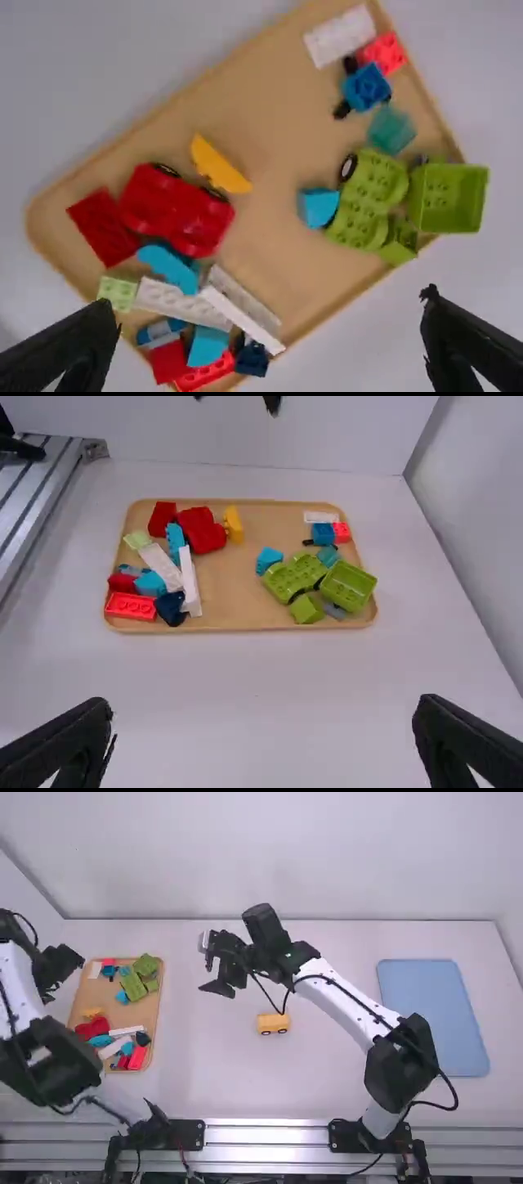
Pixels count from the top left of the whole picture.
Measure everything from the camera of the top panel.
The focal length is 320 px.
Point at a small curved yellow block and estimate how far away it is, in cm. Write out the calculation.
Location: (218, 165)
Opposite edges: (190, 142), (241, 193)
Apparent size = sqrt((241 - 190)**2 + (193 - 142)**2) = 72 px
Actual size ~ 6.0 cm
Distance = focal length * actual size / apparent size = 320 * 6.0 / 72 = 26.7 cm
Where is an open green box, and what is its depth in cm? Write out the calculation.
Location: (447, 198)
Opposite edges: (407, 195), (485, 201)
Apparent size = sqrt((485 - 407)**2 + (201 - 195)**2) = 78 px
Actual size ~ 7.1 cm
Distance = focal length * actual size / apparent size = 320 * 7.1 / 78 = 29.1 cm
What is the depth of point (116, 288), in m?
0.289
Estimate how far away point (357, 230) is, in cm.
30.6
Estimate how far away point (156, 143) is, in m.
0.290
